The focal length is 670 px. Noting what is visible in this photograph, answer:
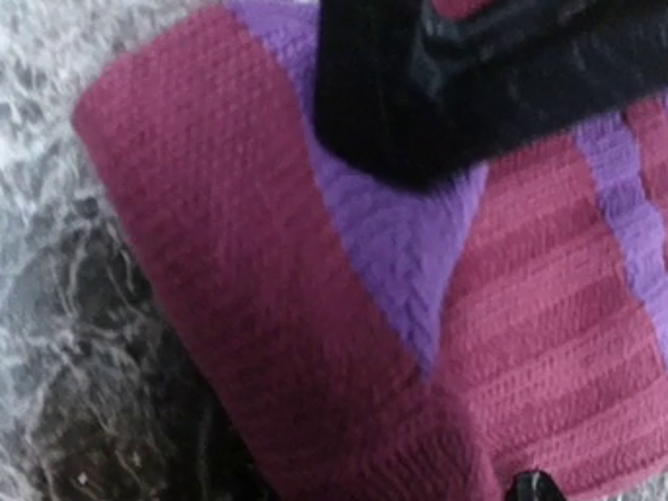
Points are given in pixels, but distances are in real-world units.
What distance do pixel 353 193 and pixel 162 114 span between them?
0.073ft

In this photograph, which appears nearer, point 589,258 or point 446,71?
point 446,71

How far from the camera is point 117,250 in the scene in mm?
82

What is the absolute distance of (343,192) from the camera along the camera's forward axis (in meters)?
0.072

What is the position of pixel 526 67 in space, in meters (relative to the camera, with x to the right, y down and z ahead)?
(0.018, -0.017, 0.059)

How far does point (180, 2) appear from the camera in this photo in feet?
0.268

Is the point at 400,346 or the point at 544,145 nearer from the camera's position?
the point at 400,346

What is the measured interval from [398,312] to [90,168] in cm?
4.2

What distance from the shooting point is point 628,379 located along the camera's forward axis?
0.296 ft

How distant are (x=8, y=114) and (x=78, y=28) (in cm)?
1.4

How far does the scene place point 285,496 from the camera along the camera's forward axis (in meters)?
0.075

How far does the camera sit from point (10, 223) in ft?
0.251

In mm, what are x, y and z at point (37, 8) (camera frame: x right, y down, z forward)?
(-38, -30, 75)

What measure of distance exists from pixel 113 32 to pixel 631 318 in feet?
0.269

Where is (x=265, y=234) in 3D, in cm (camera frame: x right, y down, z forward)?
(-0.7, -0.2, 6.9)

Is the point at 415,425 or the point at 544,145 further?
the point at 544,145

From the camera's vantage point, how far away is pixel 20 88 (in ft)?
0.247

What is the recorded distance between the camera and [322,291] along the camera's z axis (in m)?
0.070

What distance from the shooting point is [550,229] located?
3.53 inches
